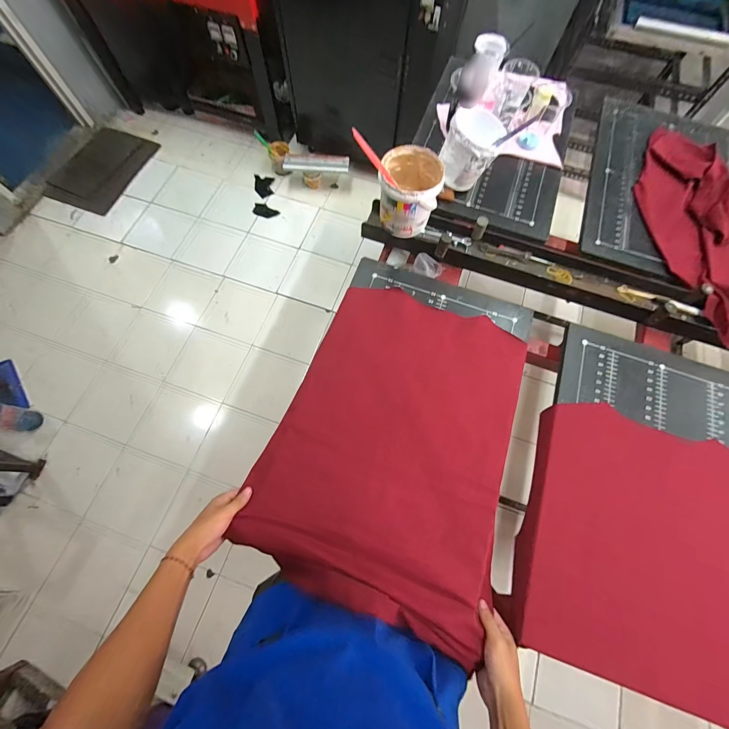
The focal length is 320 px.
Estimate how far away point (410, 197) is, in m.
0.618
